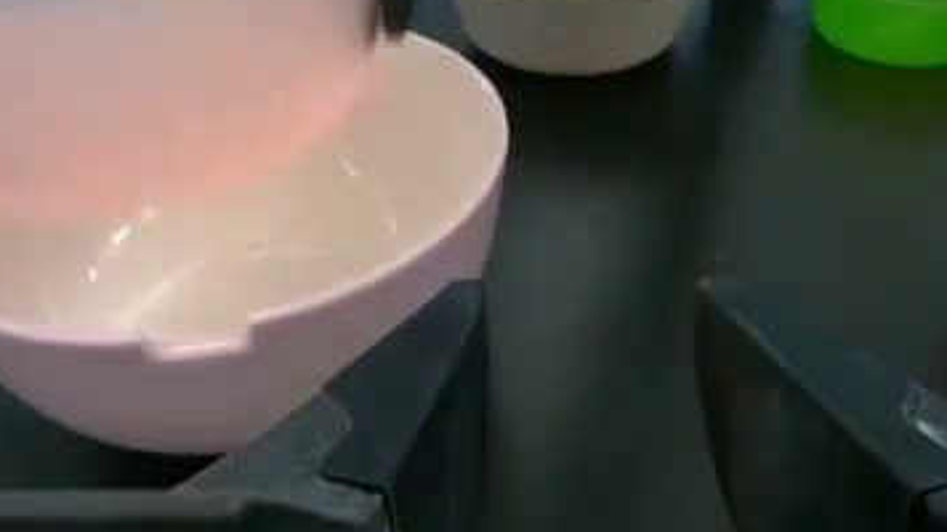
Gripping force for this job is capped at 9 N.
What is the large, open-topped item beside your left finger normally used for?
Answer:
It is normally used for holding or mixing food.
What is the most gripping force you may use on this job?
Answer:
9 N
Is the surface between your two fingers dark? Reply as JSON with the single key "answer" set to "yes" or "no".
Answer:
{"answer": "yes"}
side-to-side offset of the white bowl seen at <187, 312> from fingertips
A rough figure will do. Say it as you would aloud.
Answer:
One hundred twenty-nine millimetres to the left
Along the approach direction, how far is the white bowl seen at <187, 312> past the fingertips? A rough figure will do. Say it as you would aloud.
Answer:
One hundred seventy-nine millimetres
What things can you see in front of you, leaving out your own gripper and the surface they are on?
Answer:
I can see a pink bowl with a cream inside, a blurry pale pink object above it, a whitish round container and a bright green container.
